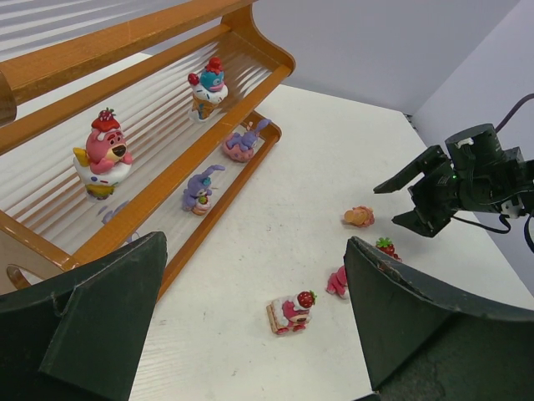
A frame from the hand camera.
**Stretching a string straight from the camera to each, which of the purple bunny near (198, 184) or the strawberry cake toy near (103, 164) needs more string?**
The purple bunny.

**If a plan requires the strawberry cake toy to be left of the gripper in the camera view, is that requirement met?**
Yes.

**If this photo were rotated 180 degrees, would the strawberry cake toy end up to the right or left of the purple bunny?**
Right.

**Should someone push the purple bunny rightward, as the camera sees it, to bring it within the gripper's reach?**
Yes.

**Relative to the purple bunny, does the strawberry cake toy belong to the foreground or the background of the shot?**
The foreground.

